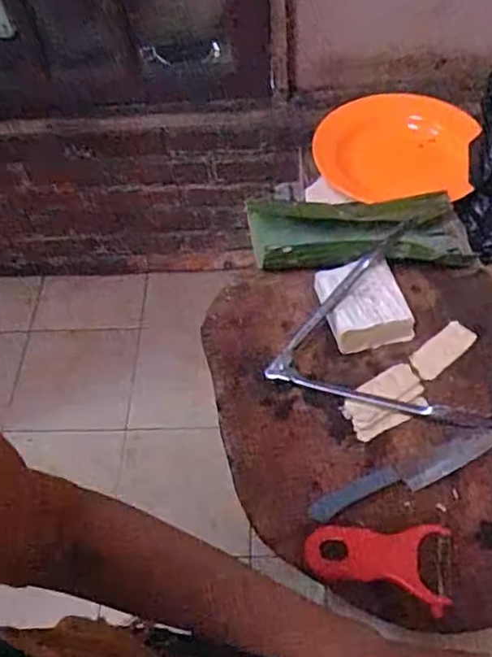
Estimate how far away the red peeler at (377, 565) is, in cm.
50.2
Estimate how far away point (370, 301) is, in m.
0.61
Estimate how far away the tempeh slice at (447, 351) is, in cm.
61.3
